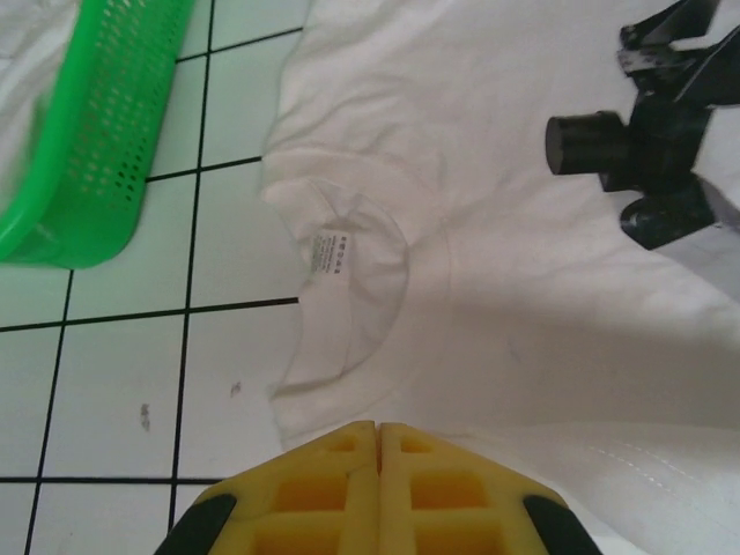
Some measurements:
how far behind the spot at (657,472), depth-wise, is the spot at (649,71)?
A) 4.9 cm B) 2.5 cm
A)

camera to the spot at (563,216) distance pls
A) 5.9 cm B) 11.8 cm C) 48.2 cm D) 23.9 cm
D)

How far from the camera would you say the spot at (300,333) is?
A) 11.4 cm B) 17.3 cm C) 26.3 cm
C)

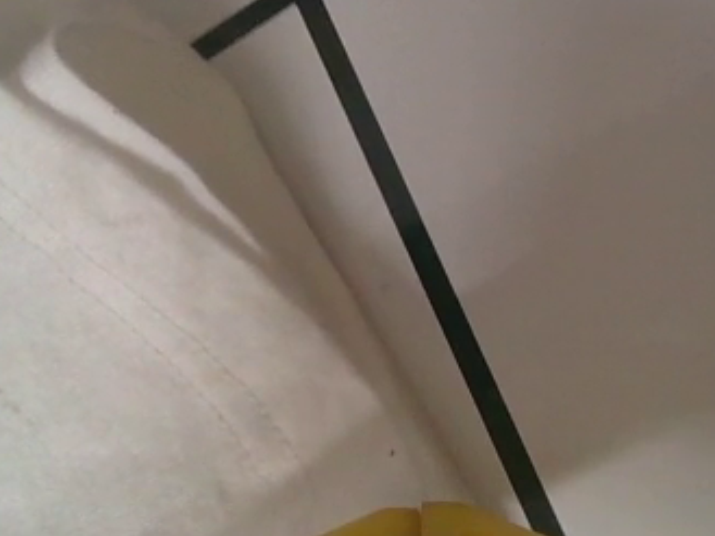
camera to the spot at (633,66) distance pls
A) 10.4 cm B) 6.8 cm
A)

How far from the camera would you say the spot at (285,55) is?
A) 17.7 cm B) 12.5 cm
B)

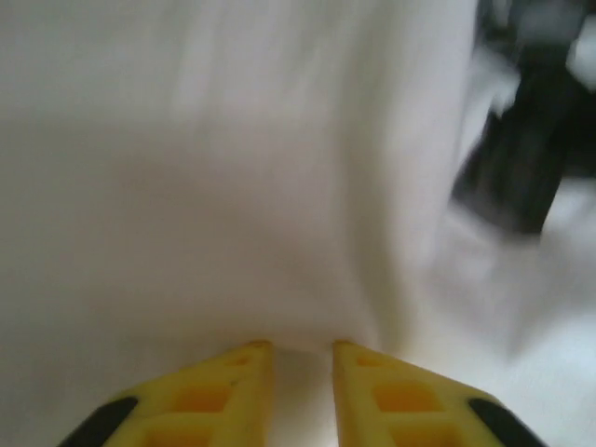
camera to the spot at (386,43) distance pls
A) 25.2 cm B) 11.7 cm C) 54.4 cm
B)

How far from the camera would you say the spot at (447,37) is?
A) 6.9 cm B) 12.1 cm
B)

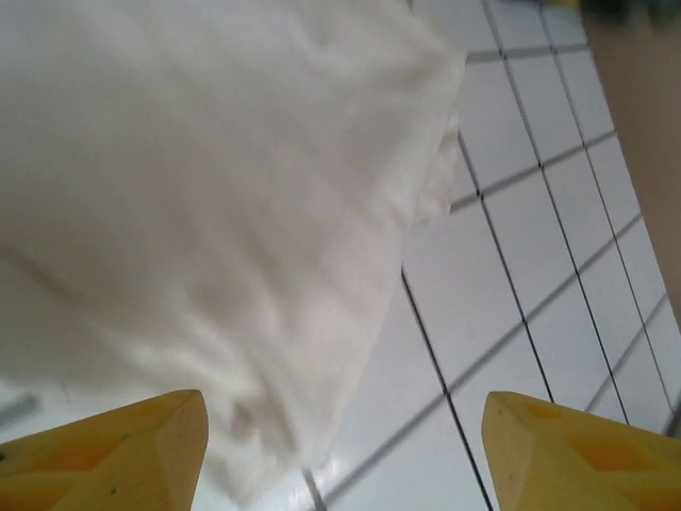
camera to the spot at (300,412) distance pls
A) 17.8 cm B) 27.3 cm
A)

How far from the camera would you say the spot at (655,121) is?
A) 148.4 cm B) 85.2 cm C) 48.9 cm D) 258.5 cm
C)

